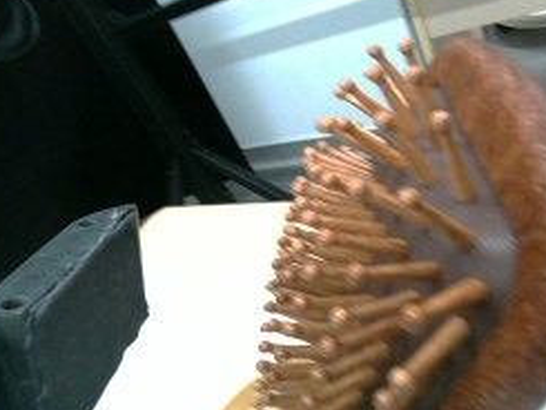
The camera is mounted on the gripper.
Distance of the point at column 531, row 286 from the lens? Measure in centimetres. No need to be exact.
Estimated at 5 cm.

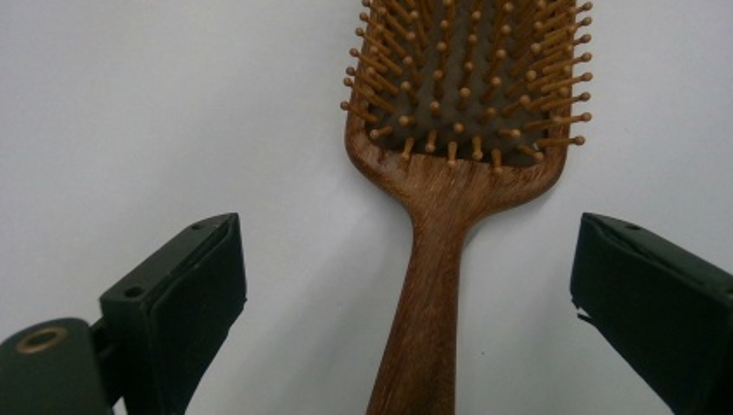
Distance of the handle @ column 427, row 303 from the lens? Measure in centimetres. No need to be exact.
Estimated at 12 cm.

